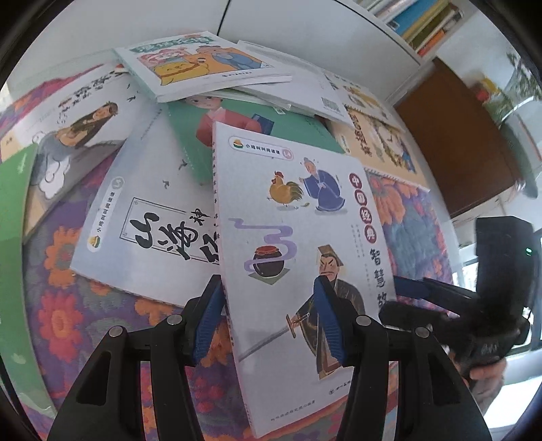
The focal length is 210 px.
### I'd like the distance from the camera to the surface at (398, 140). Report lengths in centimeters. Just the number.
30.9

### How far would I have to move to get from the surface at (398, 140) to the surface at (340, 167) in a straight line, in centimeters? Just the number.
22.9

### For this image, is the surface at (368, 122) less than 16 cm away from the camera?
No.

